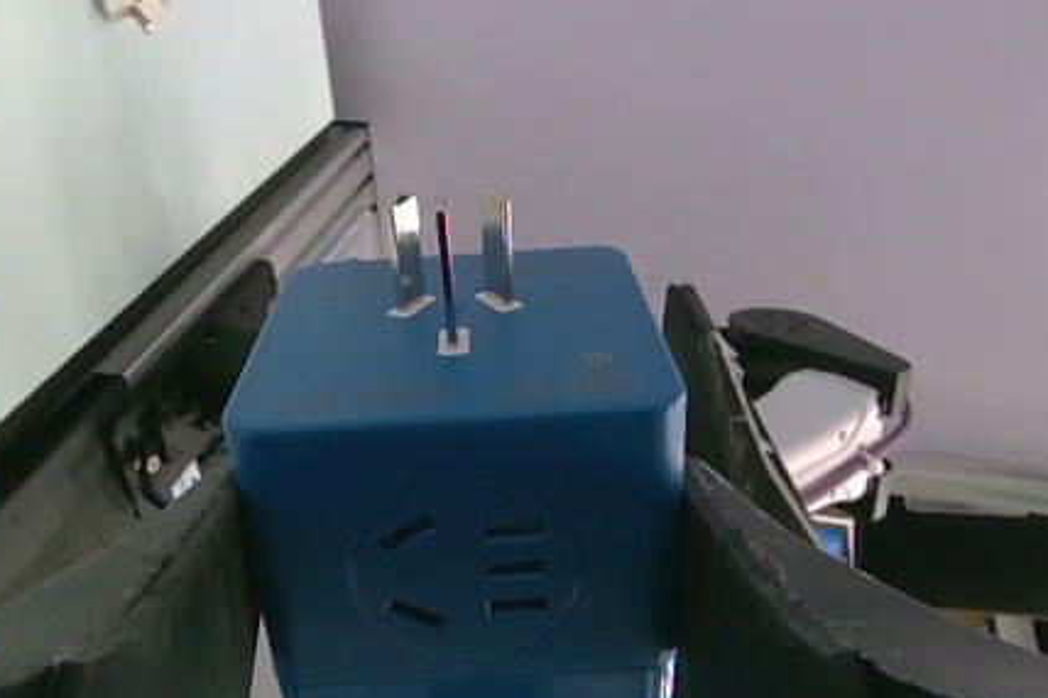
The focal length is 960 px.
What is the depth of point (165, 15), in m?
0.53
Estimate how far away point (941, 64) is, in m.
0.69
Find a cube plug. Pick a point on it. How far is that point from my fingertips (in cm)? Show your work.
Where the fingertips would meet: at (471, 474), depth ≈ 14.9 cm
Cube plug: at (456, 500), depth ≈ 12.5 cm
Forward = object depth − fingertip depth = 12.5 − 14.9 = -2.4 cm
Right of the fingertips ≈ -0.2 cm
Down from the fingertips ≈ 0.1 cm
Total distance = √(forward² + right² + down²) = √((-2.4)² + (-0.2)² + 0.1²) = 2.4 cm
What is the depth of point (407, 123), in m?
0.82
